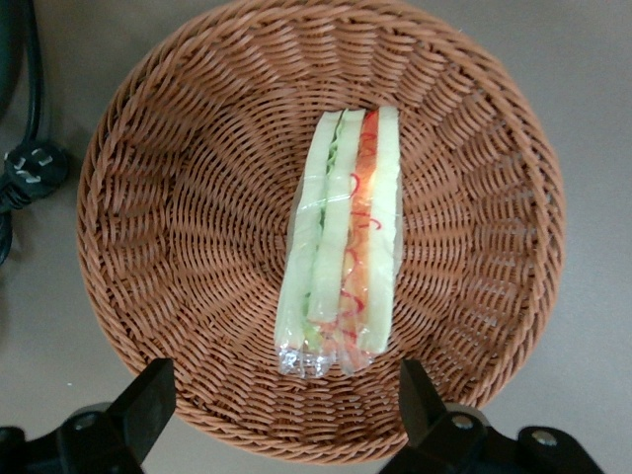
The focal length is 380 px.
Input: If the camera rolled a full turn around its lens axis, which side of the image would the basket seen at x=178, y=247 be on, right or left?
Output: left
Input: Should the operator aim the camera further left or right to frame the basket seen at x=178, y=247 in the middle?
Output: left
